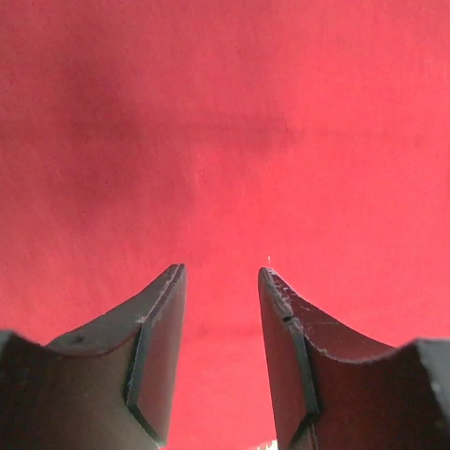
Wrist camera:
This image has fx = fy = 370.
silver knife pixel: not in this picture
depth at the maroon cloth at 225,130: 18.9 centimeters
